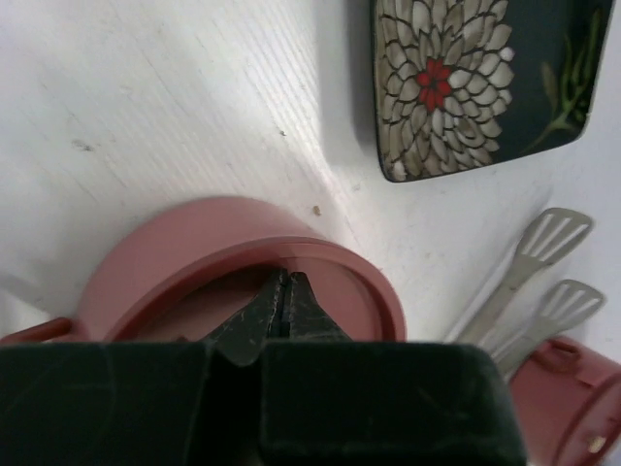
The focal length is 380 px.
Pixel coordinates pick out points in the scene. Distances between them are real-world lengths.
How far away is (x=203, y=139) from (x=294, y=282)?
9.0 cm

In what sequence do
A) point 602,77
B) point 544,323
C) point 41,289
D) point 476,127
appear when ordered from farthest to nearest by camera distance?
point 544,323, point 602,77, point 476,127, point 41,289

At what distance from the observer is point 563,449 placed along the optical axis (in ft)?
1.17

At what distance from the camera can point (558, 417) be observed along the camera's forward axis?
0.36 m

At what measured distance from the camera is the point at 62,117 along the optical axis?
0.15 metres

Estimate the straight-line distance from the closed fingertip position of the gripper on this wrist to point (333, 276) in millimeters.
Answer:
20

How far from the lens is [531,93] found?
10.13 inches

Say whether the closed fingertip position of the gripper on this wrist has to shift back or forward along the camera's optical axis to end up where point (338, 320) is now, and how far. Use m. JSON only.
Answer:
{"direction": "forward", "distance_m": 0.022}

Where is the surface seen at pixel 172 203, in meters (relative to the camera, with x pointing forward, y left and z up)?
(0.180, 0.062, 0.016)

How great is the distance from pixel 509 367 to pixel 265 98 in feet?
1.06

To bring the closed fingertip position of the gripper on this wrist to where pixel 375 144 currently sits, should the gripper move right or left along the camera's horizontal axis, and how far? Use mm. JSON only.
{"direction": "right", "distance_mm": 48}

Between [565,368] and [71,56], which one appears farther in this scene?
[565,368]

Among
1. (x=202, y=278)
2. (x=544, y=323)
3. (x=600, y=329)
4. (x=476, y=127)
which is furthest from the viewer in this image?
(x=600, y=329)

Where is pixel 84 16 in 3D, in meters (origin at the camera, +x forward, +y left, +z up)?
(0.142, 0.082, 0.083)

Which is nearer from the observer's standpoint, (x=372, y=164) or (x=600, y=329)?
(x=372, y=164)

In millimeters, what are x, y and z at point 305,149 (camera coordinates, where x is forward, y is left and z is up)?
(204, -1, 46)

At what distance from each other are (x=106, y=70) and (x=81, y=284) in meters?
0.09

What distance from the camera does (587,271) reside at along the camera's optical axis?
1.362ft

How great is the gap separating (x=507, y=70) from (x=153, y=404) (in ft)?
0.93

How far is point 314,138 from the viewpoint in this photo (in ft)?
0.67

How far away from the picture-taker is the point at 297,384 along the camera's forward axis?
0.03 metres

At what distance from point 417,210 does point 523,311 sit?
0.20 metres

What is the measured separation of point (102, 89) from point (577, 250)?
1.449ft

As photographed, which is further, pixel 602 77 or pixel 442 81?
pixel 602 77

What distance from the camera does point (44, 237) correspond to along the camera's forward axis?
15.9 cm

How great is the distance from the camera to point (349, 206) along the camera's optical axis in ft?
0.76

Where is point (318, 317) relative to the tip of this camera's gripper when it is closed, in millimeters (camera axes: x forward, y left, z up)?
(-54, -9, -4)
